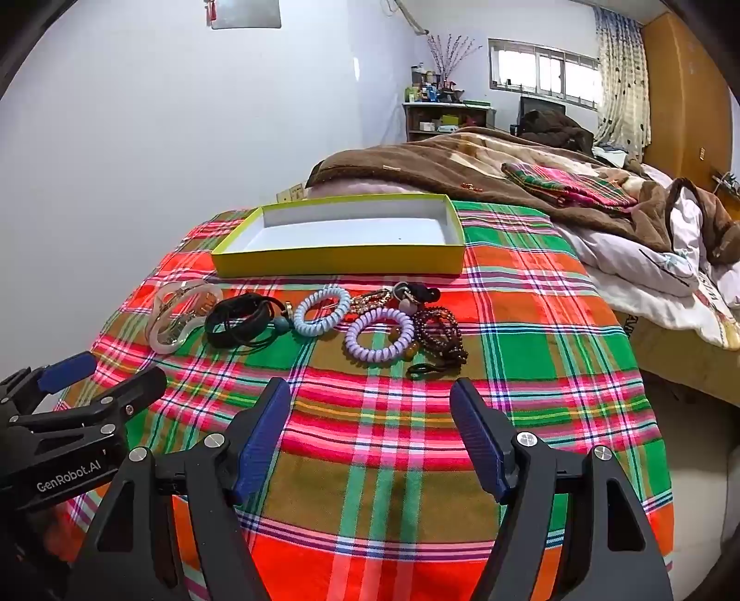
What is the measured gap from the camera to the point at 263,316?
0.757 feet

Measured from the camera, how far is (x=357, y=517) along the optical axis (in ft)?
0.392

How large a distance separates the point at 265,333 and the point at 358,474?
142mm

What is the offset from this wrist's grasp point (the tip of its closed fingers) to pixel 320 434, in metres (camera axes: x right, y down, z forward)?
(-0.029, 0.038, 0.028)

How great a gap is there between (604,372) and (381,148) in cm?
71.6

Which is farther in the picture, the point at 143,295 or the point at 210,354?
the point at 143,295

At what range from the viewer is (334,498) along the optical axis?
0.128m

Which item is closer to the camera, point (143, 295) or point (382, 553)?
point (382, 553)

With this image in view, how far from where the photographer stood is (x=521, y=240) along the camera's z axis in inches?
12.59

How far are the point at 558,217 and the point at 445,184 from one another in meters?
0.247

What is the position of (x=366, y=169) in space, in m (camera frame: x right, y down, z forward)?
(-0.004, -0.306, 0.566)

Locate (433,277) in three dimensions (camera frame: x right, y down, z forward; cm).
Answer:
(6.4, -3.2, 27.2)

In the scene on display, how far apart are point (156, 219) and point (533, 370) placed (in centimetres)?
110.9

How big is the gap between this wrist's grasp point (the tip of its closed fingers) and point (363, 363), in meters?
0.070

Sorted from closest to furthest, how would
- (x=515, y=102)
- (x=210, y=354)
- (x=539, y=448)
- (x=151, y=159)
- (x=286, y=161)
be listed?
(x=539, y=448), (x=210, y=354), (x=151, y=159), (x=286, y=161), (x=515, y=102)

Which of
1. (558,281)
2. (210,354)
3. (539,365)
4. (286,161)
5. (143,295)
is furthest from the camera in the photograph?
(286,161)

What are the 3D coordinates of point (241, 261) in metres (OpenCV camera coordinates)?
(-0.140, -0.054, 0.289)

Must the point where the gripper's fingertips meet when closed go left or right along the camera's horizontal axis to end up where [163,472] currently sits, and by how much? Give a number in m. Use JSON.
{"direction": "left", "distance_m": 0.062}

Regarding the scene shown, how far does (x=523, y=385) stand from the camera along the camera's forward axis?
0.170 metres

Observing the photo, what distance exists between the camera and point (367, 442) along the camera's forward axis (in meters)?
0.153

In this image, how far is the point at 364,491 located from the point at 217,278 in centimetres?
28.7

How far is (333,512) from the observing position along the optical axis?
0.398 ft

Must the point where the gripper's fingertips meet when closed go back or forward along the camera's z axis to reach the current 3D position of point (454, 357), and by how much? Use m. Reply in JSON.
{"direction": "forward", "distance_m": 0.056}

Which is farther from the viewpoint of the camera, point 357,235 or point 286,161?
point 286,161

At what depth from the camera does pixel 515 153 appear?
0.883m

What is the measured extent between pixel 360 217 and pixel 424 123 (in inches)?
88.16

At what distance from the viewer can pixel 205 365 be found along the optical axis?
0.210 meters
